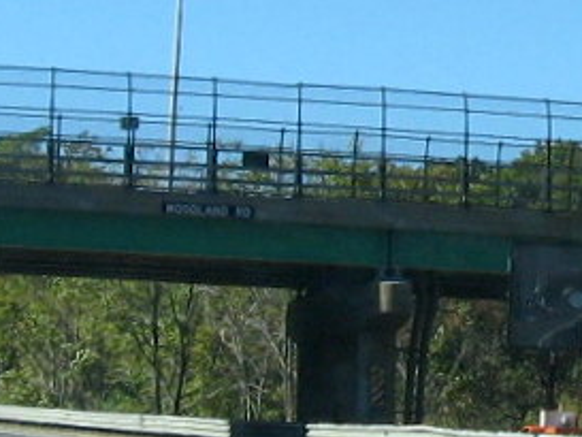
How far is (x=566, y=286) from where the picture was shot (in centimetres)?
4790

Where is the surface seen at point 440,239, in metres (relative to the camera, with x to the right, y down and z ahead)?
(3.56, 0.51, 51.76)

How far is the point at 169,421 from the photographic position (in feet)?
209

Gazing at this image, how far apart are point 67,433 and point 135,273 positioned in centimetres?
1421

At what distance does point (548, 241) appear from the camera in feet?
171

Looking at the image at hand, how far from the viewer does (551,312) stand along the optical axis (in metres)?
47.7

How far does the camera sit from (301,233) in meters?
51.0

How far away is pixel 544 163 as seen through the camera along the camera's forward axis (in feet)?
180

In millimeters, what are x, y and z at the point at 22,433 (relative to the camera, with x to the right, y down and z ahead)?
(-8815, 7058, 71361)

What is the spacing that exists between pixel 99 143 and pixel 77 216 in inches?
111

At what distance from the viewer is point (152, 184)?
5306 centimetres

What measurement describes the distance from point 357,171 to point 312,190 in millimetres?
1921

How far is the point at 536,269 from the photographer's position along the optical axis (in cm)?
4782

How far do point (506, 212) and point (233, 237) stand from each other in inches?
267

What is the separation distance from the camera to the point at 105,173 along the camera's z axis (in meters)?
51.4

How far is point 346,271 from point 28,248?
824 centimetres

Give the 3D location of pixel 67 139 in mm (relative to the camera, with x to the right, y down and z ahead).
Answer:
(-5427, -1912, 52447)

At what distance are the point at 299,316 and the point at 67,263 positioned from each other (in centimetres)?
691
